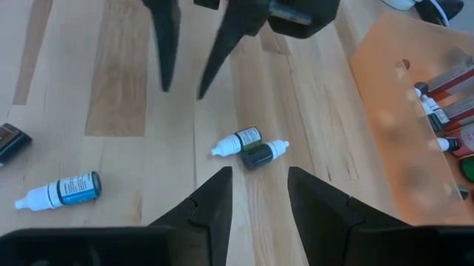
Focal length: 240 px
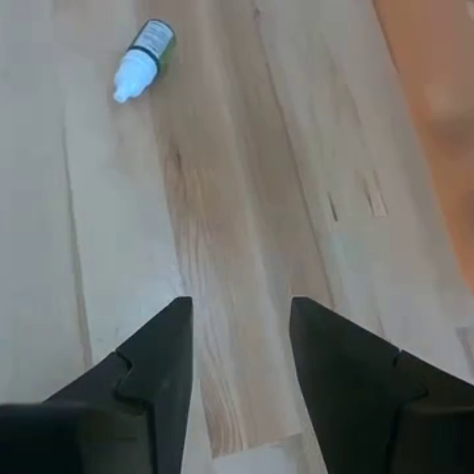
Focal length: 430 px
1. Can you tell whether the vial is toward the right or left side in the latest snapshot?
left
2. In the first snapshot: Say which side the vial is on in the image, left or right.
left
